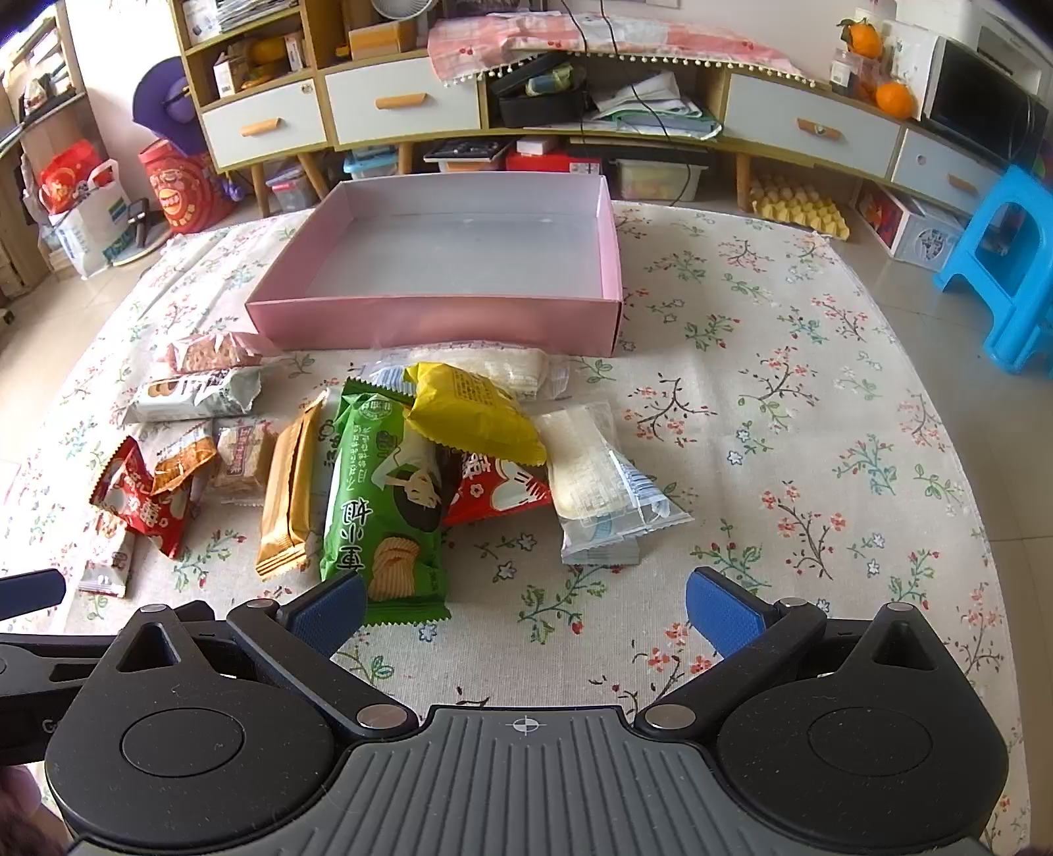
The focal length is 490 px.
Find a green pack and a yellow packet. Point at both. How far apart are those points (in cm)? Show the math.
Green pack: pixel (385, 509), depth ~ 19.2 cm
Yellow packet: pixel (287, 506), depth ~ 21.1 cm
Difference in the image plane ~ 5.6 cm
Depth difference = 21.1 - 19.2 = 1.9 cm
Straight-line distance = sqrt(difference in the image plane**2 + depth difference**2) = sqrt(5.6**2 + 1.9**2) = 5.9 cm
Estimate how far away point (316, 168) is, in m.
1.04
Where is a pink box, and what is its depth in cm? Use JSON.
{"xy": [455, 257], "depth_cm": 37.6}
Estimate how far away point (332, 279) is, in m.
0.36
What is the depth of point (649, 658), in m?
0.20
